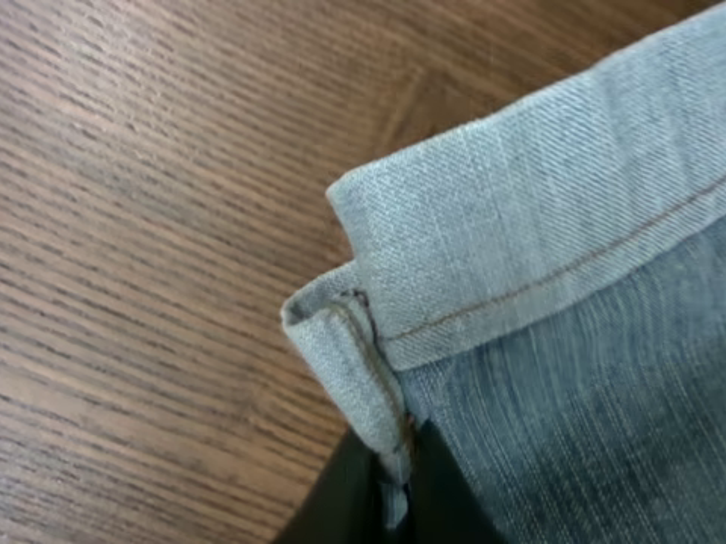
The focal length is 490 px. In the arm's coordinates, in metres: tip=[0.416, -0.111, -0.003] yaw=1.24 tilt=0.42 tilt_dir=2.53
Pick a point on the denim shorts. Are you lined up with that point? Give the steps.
Denim shorts: pixel (599, 302)
Where the gripper would land: (391, 446)
Offset right in the picture ≈ 0.046 m
Offset up in the picture ≈ 0.026 m
Picture right, in the arm's axes = (cos(yaw), sin(yaw)) = (cos(1.24), sin(1.24)) = (0.325, 0.946)
Picture up, in the arm's axes = (-sin(yaw), cos(yaw)) = (-0.946, 0.325)
Move = offset right × picture right + offset up × picture up = 0.046 × (0.325, 0.946) + 0.026 × (-0.946, 0.325) = (-0.010, 0.052) m
Target = tip + move = (0.416, -0.111) + (-0.010, 0.052) = (0.406, -0.059) m
Length of the move = √((-0.010)² + 0.052²) = 0.053 m
Lined up (within 0.02 m)? 0.053 ≥ 0.02, so no
